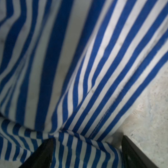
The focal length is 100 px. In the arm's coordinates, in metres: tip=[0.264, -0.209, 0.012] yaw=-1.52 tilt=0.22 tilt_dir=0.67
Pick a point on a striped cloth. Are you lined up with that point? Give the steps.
Striped cloth: pixel (85, 146)
Where the gripper would land: (86, 140)
Gap right in the picture ≈ -0.001 m
Gap up in the picture ≈ -0.004 m
Picture right, in the arm's axes = (cos(yaw), sin(yaw)) = (cos(-1.52), sin(-1.52)) = (0.051, -0.999)
Picture up, in the arm's axes = (-sin(yaw), cos(yaw)) = (0.999, 0.051)
Move = gap right · picture right + gap up · picture up = -0.001 · (0.051, -0.999) + (-0.004) · (0.999, 0.051) = (-0.004, 0.001) m
Target = tip + move = (0.264, -0.209) + (-0.004, 0.001) = (0.260, -0.208) m
Length of the move = √((-0.004)² + 0.001²) = 0.004 m
Lined up (within 0.02 m)? 0.004 < 0.02, so yes
